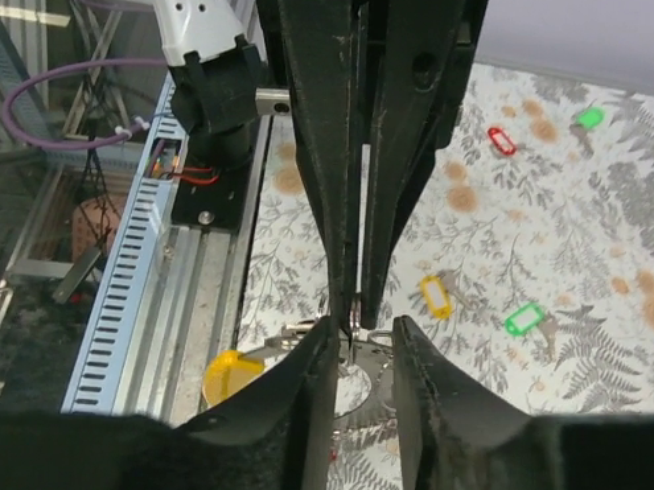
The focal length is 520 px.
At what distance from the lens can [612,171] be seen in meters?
0.660

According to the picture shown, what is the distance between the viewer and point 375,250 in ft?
0.513

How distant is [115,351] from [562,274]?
0.472 meters

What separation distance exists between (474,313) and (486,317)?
0.014 metres

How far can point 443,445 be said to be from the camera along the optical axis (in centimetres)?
6.5

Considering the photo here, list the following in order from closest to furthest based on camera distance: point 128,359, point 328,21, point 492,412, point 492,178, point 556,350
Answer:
point 492,412
point 328,21
point 128,359
point 556,350
point 492,178

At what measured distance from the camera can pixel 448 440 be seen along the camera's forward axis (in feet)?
0.205

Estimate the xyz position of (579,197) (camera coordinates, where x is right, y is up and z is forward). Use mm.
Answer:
(319, 60, 630)

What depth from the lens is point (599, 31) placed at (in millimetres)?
741

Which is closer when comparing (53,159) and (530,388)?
(530,388)

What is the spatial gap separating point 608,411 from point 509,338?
0.399 feet

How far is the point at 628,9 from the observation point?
70.8 centimetres

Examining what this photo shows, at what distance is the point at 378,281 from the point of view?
6.27 inches

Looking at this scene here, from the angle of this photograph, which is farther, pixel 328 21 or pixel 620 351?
pixel 620 351

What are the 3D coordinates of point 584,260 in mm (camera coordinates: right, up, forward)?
(303, -18, 583)

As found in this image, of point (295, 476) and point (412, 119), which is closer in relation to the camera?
point (295, 476)

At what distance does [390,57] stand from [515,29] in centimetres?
72.4

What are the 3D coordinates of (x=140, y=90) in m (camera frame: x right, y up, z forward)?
(-0.224, 0.186, 0.647)

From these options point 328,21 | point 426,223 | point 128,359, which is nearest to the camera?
point 328,21

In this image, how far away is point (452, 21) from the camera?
0.439 feet

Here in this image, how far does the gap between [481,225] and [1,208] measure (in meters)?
0.569

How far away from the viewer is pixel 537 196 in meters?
0.623

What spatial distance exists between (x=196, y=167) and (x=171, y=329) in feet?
0.592
